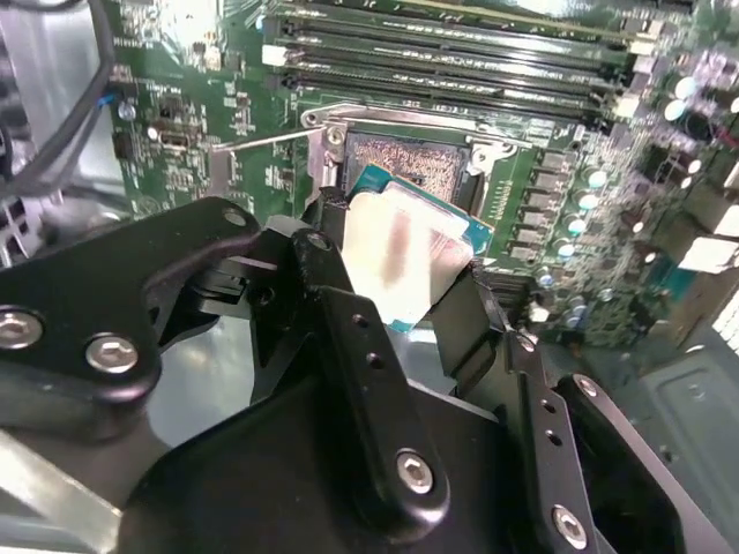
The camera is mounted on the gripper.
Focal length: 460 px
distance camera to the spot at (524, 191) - 231 millimetres
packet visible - No
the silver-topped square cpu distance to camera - 140 millimetres
